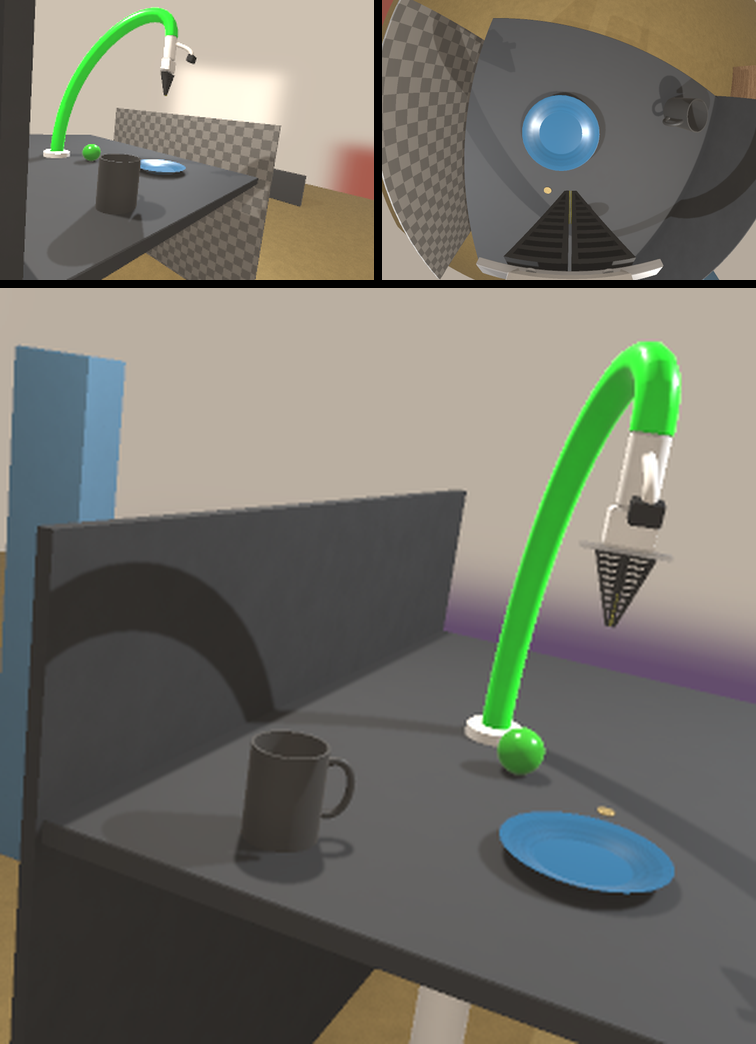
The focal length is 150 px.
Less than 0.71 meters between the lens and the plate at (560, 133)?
yes

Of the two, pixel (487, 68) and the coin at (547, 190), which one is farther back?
the coin at (547, 190)

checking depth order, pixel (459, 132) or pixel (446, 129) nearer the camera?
pixel (446, 129)

